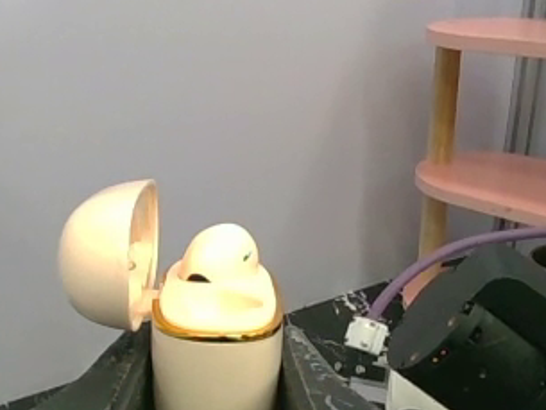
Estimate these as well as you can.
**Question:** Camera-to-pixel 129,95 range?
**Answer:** From the lens, pixel 129,95 is about 71.0 cm away.

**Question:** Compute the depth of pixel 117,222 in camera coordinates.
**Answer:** The image puts pixel 117,222 at a depth of 11.5 cm.

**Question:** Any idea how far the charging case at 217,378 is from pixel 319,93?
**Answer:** The real-world distance between the charging case at 217,378 and pixel 319,93 is approximately 75.4 cm.

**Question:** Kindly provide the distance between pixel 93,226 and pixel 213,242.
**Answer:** distance from pixel 93,226 to pixel 213,242 is roughly 2.0 cm

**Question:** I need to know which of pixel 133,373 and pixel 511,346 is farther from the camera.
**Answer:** For pixel 133,373 versus pixel 511,346, the deeper object is pixel 511,346.

